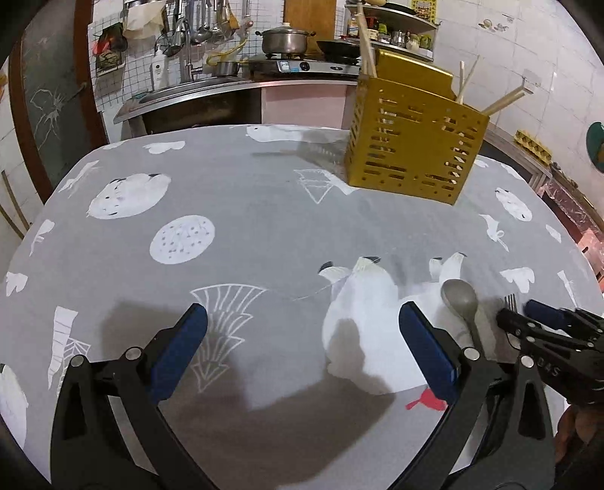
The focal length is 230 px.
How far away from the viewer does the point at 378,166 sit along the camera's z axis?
24.3 cm

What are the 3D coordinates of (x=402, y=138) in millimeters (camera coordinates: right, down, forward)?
(106, -107, 213)

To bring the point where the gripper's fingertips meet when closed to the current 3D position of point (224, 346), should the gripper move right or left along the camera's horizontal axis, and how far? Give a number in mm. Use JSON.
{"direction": "left", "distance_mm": 48}

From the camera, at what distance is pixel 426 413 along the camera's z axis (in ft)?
0.33

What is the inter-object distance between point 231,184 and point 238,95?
883mm

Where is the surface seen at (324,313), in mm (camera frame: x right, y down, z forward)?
(15, 49, 152)

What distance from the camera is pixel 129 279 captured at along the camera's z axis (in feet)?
0.50

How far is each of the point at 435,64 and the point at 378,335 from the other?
6.926 ft

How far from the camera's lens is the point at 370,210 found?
0.757 feet

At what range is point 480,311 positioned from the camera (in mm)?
151

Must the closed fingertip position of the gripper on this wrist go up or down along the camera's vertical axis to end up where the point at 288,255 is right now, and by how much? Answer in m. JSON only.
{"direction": "up", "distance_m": 0.023}

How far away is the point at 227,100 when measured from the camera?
0.85 metres

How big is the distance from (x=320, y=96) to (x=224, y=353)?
1.25m

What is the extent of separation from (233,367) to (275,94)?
1071mm

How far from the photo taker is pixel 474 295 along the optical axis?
0.534 feet

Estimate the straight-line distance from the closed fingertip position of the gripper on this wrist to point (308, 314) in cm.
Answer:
2.6

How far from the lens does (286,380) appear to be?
0.391ft

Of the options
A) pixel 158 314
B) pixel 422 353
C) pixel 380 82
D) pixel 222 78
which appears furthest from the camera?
pixel 222 78

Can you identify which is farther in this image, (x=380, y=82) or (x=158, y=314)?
(x=380, y=82)

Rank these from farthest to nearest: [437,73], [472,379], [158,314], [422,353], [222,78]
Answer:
[222,78] > [437,73] > [158,314] > [422,353] > [472,379]

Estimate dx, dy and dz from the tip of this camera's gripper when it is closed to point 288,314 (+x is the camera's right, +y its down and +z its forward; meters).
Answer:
(-0.009, 0.015, 0.019)

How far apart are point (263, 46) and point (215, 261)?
1272 mm

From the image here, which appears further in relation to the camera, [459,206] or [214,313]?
[459,206]

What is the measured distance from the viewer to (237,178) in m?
0.25

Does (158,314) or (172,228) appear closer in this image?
(158,314)

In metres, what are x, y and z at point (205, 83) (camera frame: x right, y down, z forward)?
(-0.458, -0.746, 0.860)

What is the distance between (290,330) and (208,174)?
0.21 metres
